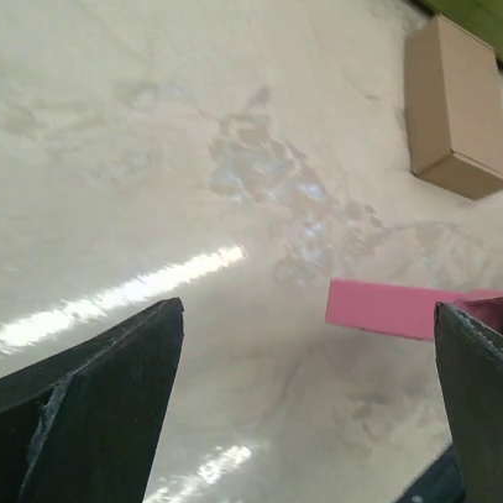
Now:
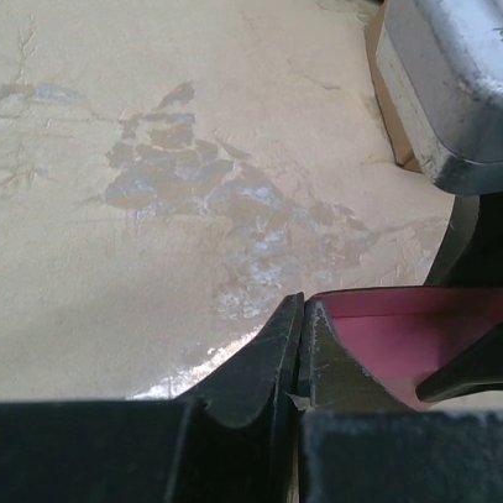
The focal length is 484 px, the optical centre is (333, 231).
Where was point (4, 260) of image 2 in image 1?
[146, 227]
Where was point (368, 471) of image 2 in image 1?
on the gripper
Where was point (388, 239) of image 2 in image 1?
[396, 235]
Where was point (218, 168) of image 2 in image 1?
[284, 166]
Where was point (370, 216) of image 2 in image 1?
[386, 216]
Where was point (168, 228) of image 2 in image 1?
[249, 212]
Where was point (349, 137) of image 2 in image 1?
[380, 145]
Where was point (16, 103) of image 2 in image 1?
[148, 98]
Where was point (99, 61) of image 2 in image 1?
[203, 62]
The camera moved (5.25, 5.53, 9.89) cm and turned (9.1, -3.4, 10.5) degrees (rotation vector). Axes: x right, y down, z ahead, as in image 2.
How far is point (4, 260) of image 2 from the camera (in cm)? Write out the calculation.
In image 1: (146, 227)
Lens distortion: small
Without the rotation = (146, 227) rotated by (-9.1, 3.4, -10.5) degrees = (185, 335)
Disparity in x = 185 − 4 = 181 px
Pixels from centre = 185 − 333 = -148 px
Depth = (focal length × move right − pixels from centre × move ahead) ÷ disparity = (484 × 5.25 − (-148) × 9.89) ÷ 181 = (2541 − (-1463.72)) ÷ 181 = 4004.72 ÷ 181 = 22.1 cm
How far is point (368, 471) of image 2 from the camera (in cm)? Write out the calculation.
In image 1: it moves with the camera, so can't triangulate
Depth by eye ≈ 3.1 cm
